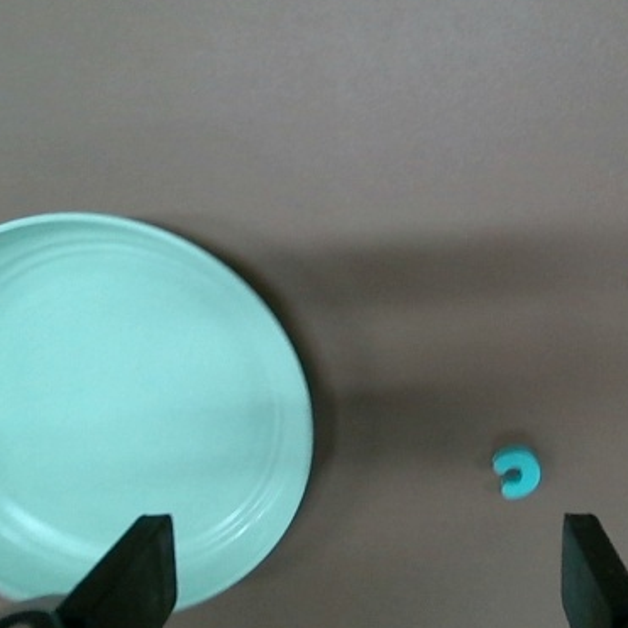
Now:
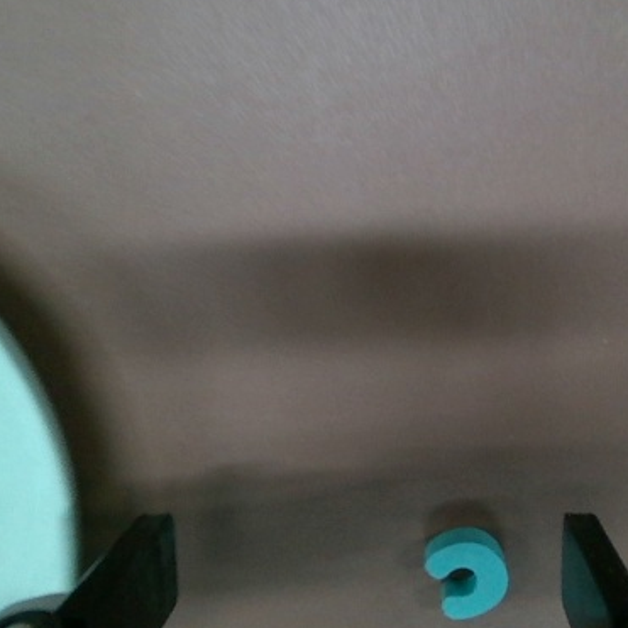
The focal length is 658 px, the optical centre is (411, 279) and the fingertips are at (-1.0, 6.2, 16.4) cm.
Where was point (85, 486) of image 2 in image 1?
[311, 391]
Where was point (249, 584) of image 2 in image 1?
[390, 464]
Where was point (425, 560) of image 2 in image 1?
[493, 461]
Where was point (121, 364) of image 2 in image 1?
[310, 316]
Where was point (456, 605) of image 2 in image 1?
[510, 489]
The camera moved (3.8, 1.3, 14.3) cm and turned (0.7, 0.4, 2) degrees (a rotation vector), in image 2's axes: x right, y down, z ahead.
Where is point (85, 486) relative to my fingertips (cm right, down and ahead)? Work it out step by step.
In image 1: (311, 391)
Lens distortion: small
Corrected for the turn = (311, 391) rotated by (-0.7, -0.4, -2) degrees = (310, 403)
Parallax in x = 310 - 85 = 225 px
Pixels from centre = 310 - 411 = -101 px
Depth = (focal length × move right - pixels from centre × move ahead) / parallax = (658 × 3.8 - (-101) × 14.3) / 225 = (2500.4 - (-1444.3)) / 225 = 3944.7 / 225 = 17.5 cm
Right of the camera ≈ -8.8 cm
Down from the camera ≈ 5.6 cm
Offset = (right, down, depth) - fingertips = (-8.8, 5.6, 17.5) - (-1.0, 6.2, 16.4) = (-7.8, -0.6, 1.1) cm
If I closed now, would that point be between the fingertips? no
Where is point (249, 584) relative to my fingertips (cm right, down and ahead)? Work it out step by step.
In image 1: (390, 464)
Lens distortion: small
Corrected for the turn = (390, 464) rotated by (-0.7, -0.4, -2) degrees = (392, 473)
Parallax in x = 392 - 249 = 143 px
Pixels from centre = 392 - 411 = -19 px
Depth = (focal length × move right - pixels from centre × move ahead) / parallax = (658 × 3.8 - (-19) × 14.3) / 143 = (2500.4 - (-271.7)) / 143 = 2772.1 / 143 = 19.4 cm
Right of the camera = (x - centre x) × depth / focal length = (249 - 411) × 19.4 / 658 = -4.8 cm
Down from the camera = (y - centre y) × depth / focal length = (584 - 279) × 19.4 / 658 = 9.0 cm
Offset = (right, down, depth) - fingertips = (-4.8, 9.0, 19.4) - (-1.0, 6.2, 16.4) = (-3.8, 2.8, 3.0) cm
If I closed now, would that point be between the fingertips? no
